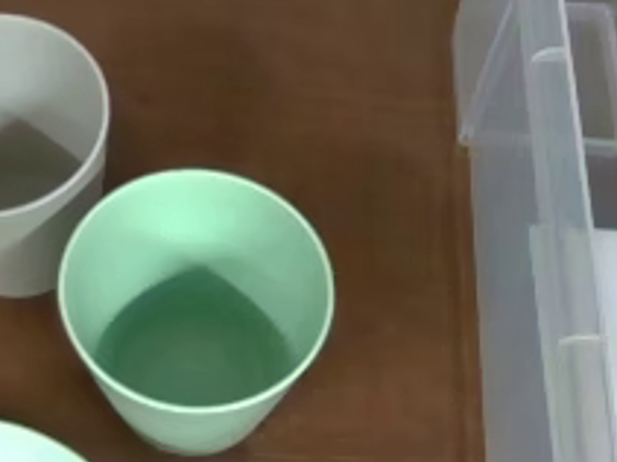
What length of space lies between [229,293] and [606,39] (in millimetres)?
216

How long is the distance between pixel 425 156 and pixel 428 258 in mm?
48

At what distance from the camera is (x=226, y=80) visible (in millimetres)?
411

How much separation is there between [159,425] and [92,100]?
0.110 metres

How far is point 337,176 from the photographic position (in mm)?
393

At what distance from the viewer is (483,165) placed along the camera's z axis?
1.179ft

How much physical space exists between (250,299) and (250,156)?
8.0cm

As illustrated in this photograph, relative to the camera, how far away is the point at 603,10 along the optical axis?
1.430ft

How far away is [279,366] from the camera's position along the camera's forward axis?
328mm

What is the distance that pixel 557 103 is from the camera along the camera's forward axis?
9.55 inches

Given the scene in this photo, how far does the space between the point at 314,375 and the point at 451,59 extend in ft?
0.533

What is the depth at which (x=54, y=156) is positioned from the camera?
14.22 inches

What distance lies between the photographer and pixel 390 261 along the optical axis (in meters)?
0.377

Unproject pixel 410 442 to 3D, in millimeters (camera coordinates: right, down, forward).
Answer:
(35, 75, 343)

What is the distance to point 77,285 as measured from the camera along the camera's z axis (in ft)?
0.920

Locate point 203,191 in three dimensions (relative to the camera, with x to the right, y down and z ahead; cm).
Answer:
(-3.3, -1.2, 29.1)

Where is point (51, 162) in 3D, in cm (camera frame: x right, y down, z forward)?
(-10.1, -2.7, 36.3)
